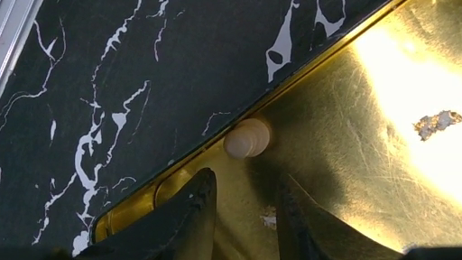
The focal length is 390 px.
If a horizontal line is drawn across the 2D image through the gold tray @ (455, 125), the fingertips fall below it.
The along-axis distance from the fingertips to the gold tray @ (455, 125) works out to 1.9 centimeters.
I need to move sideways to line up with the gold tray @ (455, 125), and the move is 8.4 centimeters to the right.
